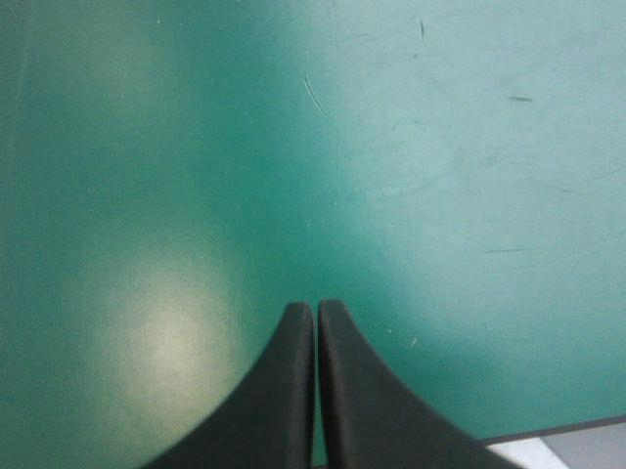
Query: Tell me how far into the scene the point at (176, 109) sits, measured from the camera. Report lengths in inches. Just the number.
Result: 8.7
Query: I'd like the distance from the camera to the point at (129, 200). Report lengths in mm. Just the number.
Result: 218
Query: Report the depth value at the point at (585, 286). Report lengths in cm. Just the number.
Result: 18.8
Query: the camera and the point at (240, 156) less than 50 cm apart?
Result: Yes.
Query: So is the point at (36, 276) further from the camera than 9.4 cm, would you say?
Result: Yes.
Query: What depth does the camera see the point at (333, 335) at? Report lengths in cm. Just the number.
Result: 9.7
